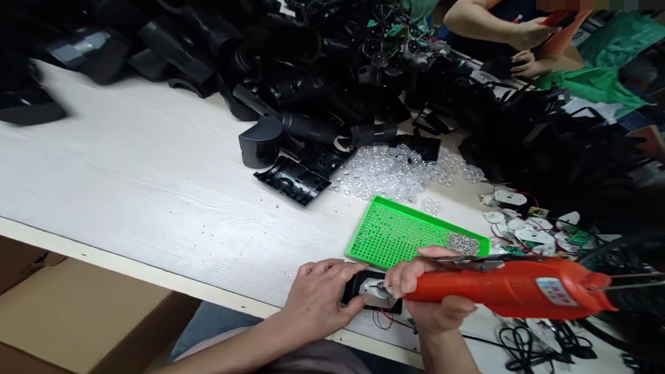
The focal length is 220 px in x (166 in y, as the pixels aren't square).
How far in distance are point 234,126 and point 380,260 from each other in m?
0.431

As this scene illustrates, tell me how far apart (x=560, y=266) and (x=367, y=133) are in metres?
0.385

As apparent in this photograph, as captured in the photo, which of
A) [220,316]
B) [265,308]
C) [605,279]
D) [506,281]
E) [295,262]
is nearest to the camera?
[605,279]

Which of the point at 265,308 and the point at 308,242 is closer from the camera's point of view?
the point at 265,308

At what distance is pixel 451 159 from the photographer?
0.551 meters

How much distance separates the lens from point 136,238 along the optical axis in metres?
0.307

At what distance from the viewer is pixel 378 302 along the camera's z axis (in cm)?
29.8

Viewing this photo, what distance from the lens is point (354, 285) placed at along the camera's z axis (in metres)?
0.307

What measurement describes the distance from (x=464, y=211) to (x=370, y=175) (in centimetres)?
23.6

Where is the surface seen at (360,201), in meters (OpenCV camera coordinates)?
(0.055, 0.039, 0.425)

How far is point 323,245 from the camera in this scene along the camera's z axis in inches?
14.18

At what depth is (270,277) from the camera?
1.034 feet

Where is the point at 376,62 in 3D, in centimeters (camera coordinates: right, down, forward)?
(12.4, -45.1, 63.7)

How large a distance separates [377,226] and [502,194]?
0.312m

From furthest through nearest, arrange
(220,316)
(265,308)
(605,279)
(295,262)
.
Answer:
(220,316) > (295,262) > (265,308) > (605,279)

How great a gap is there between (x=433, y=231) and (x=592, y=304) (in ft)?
1.026

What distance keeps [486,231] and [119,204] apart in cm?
65.4

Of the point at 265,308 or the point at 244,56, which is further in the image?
the point at 244,56

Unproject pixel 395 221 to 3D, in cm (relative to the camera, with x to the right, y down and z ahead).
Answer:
(11.9, 8.5, 40.5)

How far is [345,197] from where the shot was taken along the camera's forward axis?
0.421 m

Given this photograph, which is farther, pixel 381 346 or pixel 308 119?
pixel 308 119

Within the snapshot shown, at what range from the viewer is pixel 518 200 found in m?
0.463

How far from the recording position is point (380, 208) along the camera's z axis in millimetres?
408
